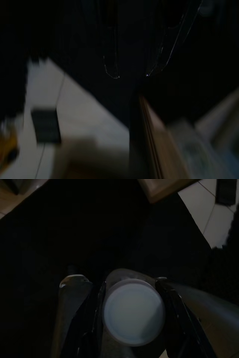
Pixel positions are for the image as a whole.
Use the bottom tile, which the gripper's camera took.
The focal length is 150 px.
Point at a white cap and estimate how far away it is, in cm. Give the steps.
Pixel: (133, 311)
Edge pixels: (134, 279), (134, 346)
Size in the image = 346 - 279 = 67 px
True size: about 3.7 cm
Distance = focal length * true size / size in the image = 150 * 3.7 / 67 = 8.3 cm
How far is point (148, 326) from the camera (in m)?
0.081
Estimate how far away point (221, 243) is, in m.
0.869
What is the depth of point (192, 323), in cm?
7.0
